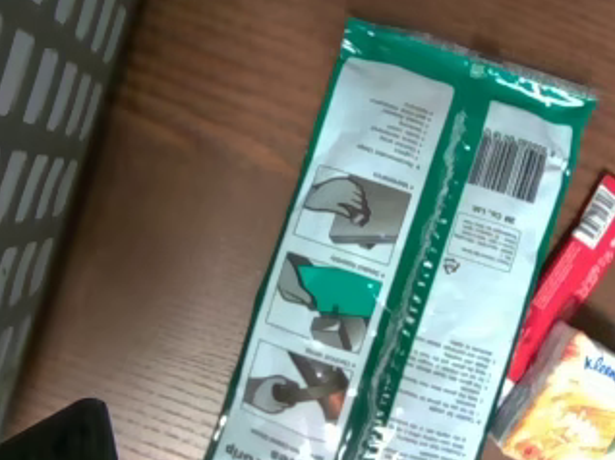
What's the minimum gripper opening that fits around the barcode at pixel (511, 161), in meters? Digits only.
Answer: 0.034
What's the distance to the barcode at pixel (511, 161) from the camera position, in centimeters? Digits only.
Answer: 32.8
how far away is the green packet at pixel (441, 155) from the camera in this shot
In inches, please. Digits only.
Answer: 12.8
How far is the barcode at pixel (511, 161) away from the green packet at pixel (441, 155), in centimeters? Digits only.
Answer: 3.7
